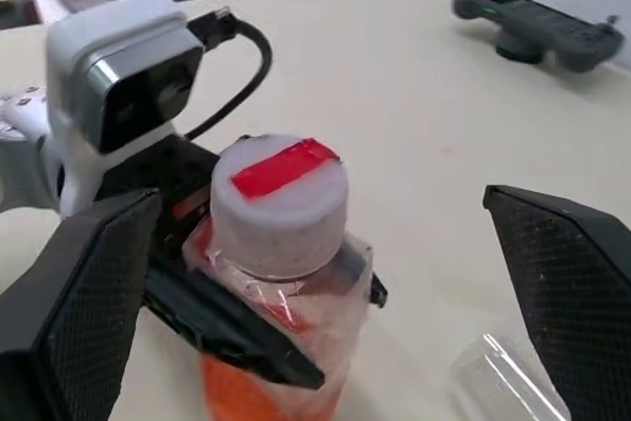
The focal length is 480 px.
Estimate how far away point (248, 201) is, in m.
0.124
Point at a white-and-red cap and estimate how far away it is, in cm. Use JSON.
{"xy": [279, 187], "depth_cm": 12.8}
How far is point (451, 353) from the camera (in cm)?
29.0
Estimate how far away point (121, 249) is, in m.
0.081
